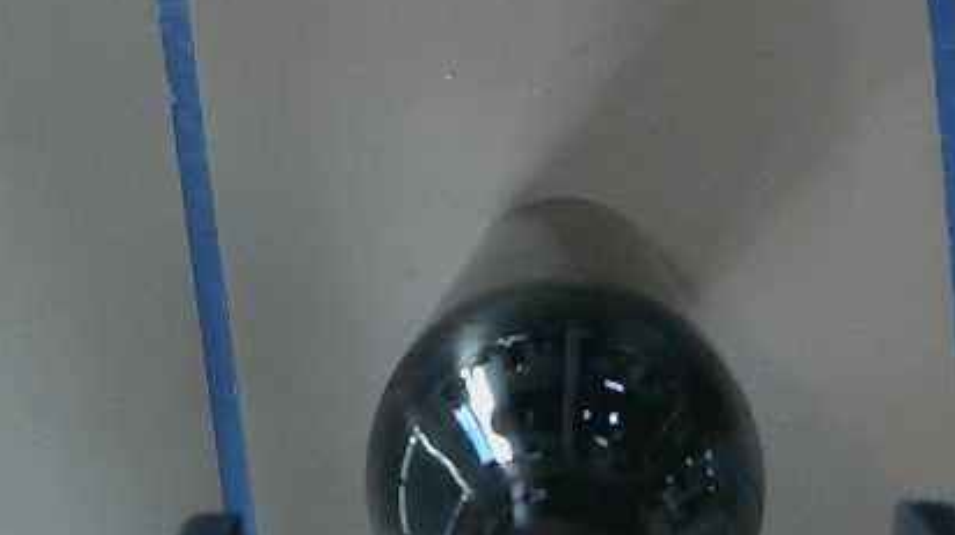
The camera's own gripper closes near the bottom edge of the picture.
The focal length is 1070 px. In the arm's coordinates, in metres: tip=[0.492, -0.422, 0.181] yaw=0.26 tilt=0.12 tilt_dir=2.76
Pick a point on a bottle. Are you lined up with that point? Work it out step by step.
Bottle: at (562, 450)
Going straight down, the gripper lands at: (563, 530)
Gap right in the picture ≈ 0.000 m
Gap up in the picture ≈ 0.007 m
Picture right, in the arm's axes = (cos(yaw), sin(yaw)) = (cos(0.26), sin(0.26)) = (0.966, 0.257)
Picture up, in the arm's axes = (-sin(yaw), cos(yaw)) = (-0.257, 0.966)
Move = gap right * picture right + gap up * picture up = 0.000 * (0.966, 0.257) + 0.007 * (-0.257, 0.966) = (-0.002, 0.007) m
Target = tip + move = (0.492, -0.422) + (-0.002, 0.007) = (0.490, -0.415) m
Distance to move = sqrt((-0.002)^2 + 0.007^2) = 0.007 m
Lined up (within 0.02 m)? 0.007 < 0.02, so yes
